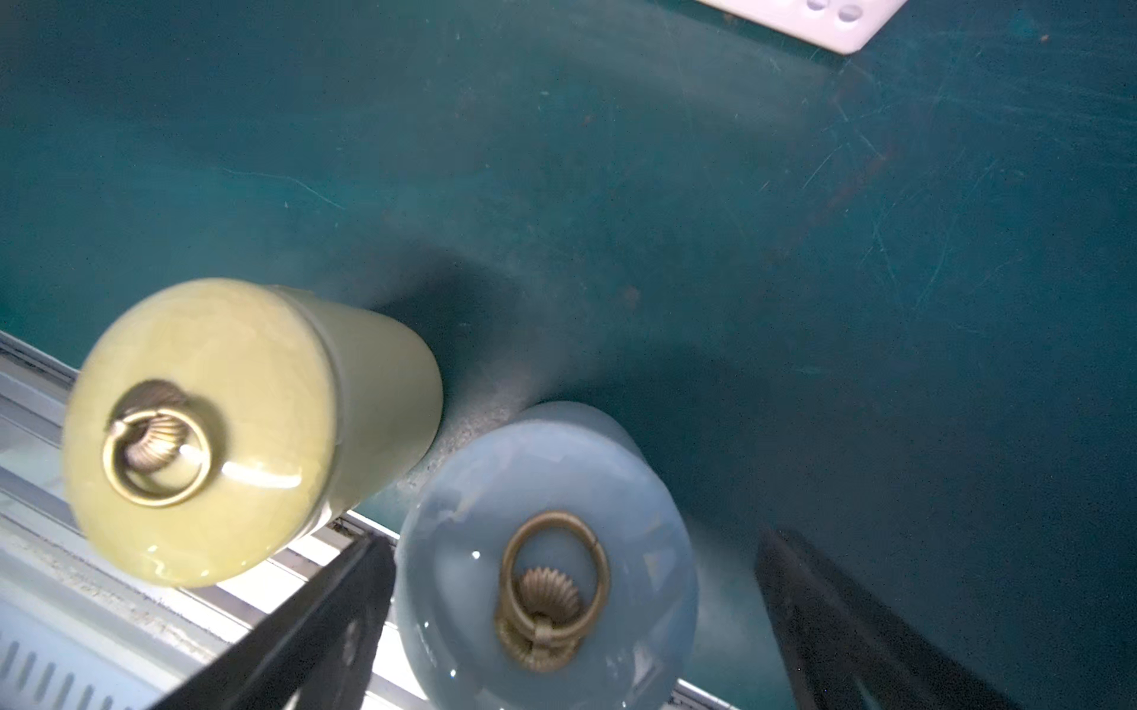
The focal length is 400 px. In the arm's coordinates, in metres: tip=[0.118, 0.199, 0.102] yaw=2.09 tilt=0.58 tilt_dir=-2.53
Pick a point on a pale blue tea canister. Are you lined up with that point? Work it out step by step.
Pale blue tea canister: at (546, 587)
Spot straight below the gripper: (569, 567)
Error right in the image: about -0.005 m
Error up in the image: about -0.003 m
Image right, in the arm's axes = (cos(yaw), sin(yaw)) = (cos(2.09), sin(2.09)) = (-0.496, 0.868)
Image up, in the arm's axes = (-sin(yaw), cos(yaw)) = (-0.868, -0.496)
Move = error right * image right + error up * image up = -0.005 * (-0.496, 0.868) + (-0.003) * (-0.868, -0.496) = (0.005, -0.003) m
Goal = tip + move = (0.118, 0.199) + (0.005, -0.003) = (0.123, 0.196) m
Distance to move = sqrt(0.005^2 + (-0.003)^2) = 0.006 m
Lined up (within 0.02 m)? 0.006 < 0.02, so yes
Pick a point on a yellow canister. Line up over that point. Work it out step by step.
Yellow canister: at (254, 403)
Spot straight below the gripper: (569, 567)
Error right in the image: about -0.088 m
Error up in the image: about 0.035 m
Image right, in the arm's axes = (cos(yaw), sin(yaw)) = (cos(2.09), sin(2.09)) = (-0.496, 0.868)
Image up, in the arm's axes = (-sin(yaw), cos(yaw)) = (-0.868, -0.496)
Move = error right * image right + error up * image up = -0.088 * (-0.496, 0.868) + 0.035 * (-0.868, -0.496) = (0.013, -0.094) m
Goal = tip + move = (0.118, 0.199) + (0.013, -0.094) = (0.131, 0.105) m
Distance to move = sqrt(0.013^2 + (-0.094)^2) = 0.095 m
Lined up before the move (within 0.02 m)? 0.095 >= 0.02, so no
